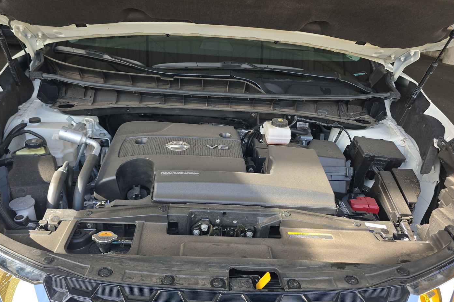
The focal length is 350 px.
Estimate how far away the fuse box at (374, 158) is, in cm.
114.3
